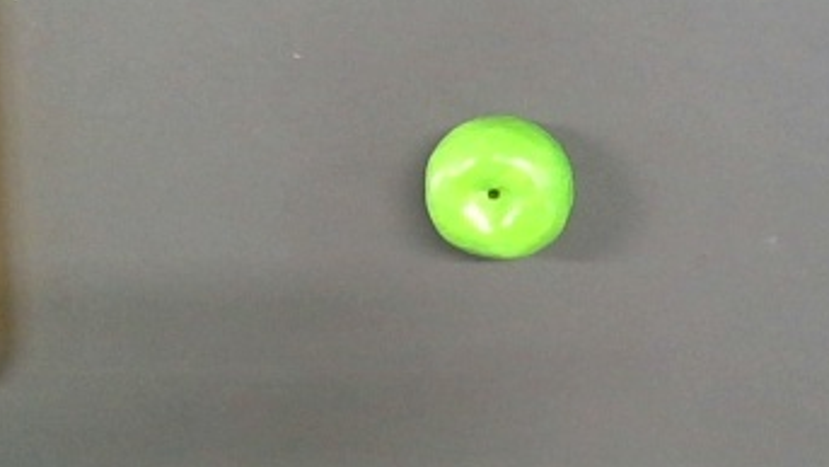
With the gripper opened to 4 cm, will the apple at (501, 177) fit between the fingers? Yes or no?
No.
